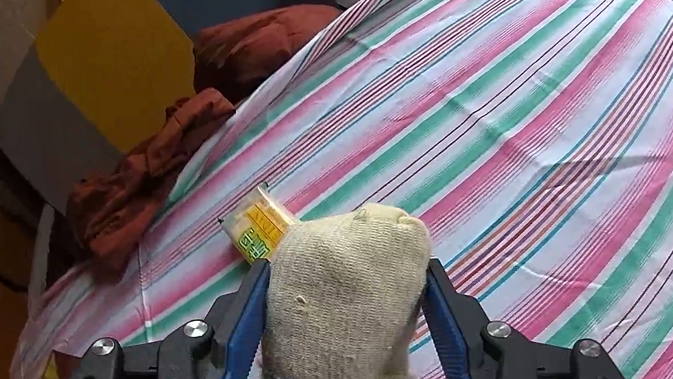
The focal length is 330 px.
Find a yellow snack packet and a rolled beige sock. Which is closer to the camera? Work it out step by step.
Yellow snack packet: pixel (260, 229), depth ≈ 24.5 cm
Rolled beige sock: pixel (345, 301), depth ≈ 9.3 cm
Comparison: 9.3 < 24.5
Closer to the camera: rolled beige sock
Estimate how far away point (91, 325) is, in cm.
30.8
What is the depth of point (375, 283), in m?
0.095
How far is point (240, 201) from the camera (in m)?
0.298
